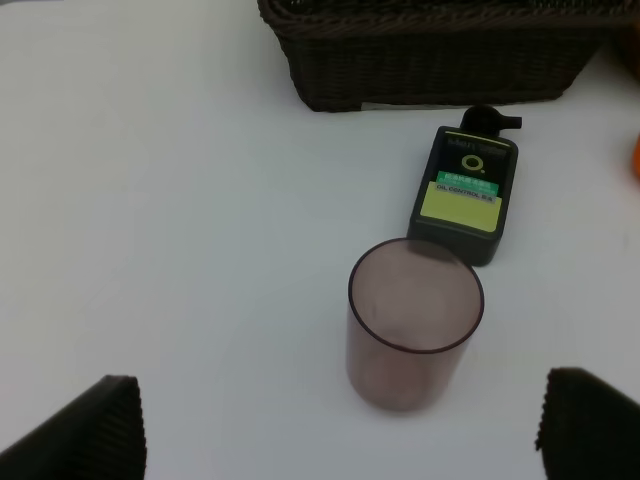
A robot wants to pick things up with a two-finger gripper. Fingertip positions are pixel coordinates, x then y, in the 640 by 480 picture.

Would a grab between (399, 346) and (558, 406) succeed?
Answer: No

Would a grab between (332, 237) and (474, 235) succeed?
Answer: No

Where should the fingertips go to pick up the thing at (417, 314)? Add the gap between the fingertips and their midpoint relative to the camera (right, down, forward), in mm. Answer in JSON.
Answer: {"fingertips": [[329, 294], [492, 341]], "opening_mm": 90, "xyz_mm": [45, 39, 327]}

